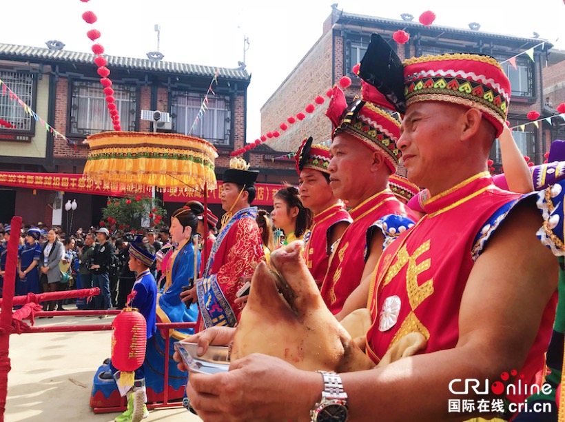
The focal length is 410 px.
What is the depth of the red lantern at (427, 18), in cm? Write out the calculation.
Edges: (418, 18), (435, 18)
Physical size ≈ 15.0 cm
Size in the image = 435 − 418 = 17 px
Distance from the camera = focal length × physical size / size in the image = 410 × 15.0 / 17 = 361.8 cm
